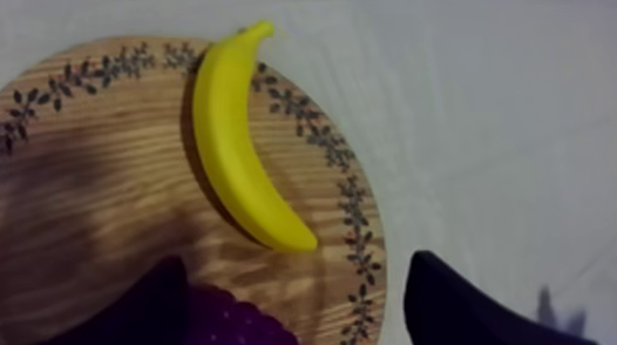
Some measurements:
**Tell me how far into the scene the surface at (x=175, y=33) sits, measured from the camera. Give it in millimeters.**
308 millimeters

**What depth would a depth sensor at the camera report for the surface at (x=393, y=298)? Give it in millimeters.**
341 millimeters

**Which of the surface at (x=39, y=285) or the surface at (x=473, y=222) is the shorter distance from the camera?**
the surface at (x=39, y=285)

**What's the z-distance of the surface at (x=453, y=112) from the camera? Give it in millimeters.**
402 millimeters

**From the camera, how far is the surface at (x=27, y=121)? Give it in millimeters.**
249 millimeters

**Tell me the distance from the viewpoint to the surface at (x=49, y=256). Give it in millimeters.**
245 millimeters

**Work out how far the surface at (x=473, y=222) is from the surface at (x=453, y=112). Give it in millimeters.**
102 millimeters

